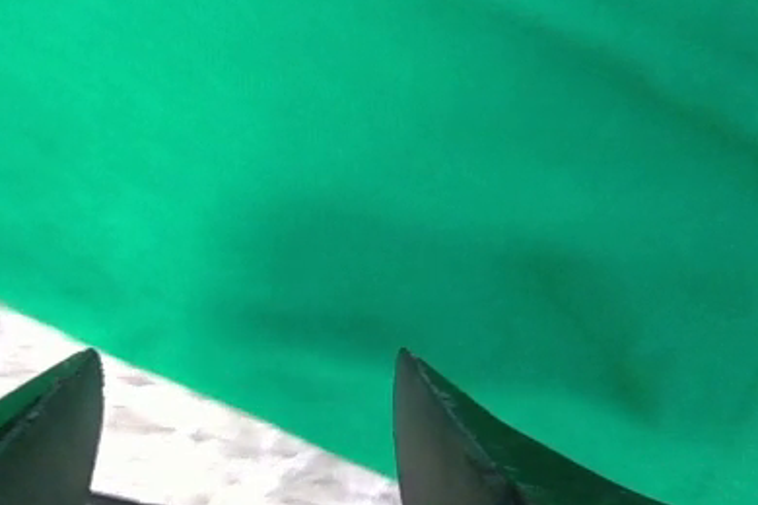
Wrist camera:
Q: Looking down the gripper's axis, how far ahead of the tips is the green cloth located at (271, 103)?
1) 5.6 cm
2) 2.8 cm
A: 1) 5.6 cm
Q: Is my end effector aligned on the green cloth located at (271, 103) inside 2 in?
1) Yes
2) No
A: 1) Yes
